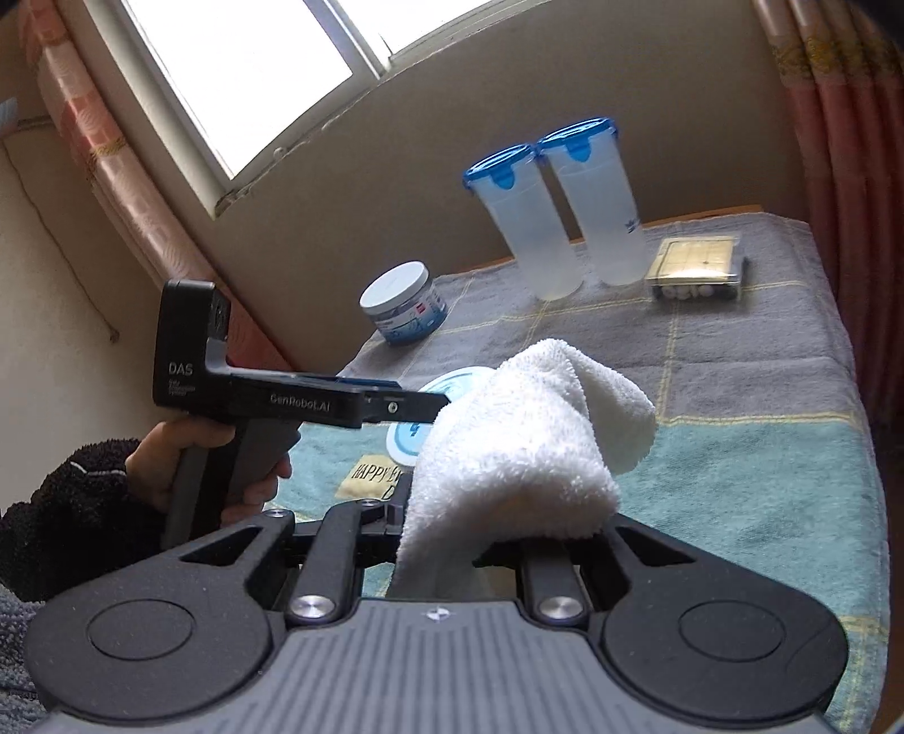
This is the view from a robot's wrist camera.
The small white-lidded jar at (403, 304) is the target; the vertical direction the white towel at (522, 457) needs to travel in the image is up.
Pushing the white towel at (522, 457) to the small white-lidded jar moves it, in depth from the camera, farther
